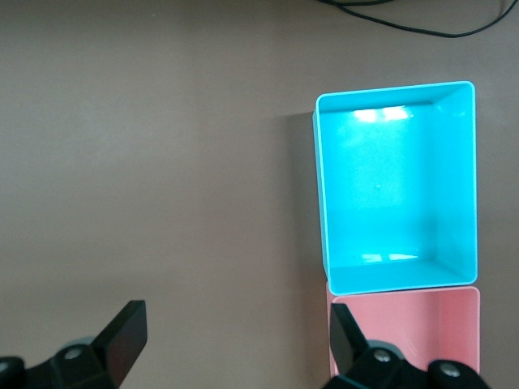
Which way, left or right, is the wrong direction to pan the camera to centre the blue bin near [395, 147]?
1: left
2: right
1
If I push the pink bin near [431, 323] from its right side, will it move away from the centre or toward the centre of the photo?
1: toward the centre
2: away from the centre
1
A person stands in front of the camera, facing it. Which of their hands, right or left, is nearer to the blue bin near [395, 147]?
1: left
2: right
1
